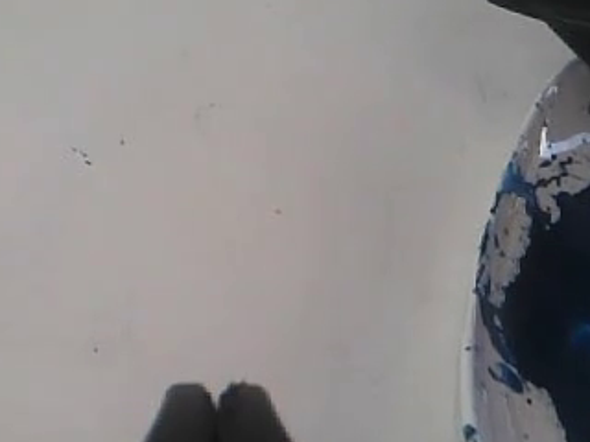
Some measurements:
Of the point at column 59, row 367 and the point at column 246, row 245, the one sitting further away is the point at column 246, row 245.
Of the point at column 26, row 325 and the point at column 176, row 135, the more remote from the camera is the point at column 176, row 135.
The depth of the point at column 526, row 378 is 293mm.
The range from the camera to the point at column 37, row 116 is 304mm.
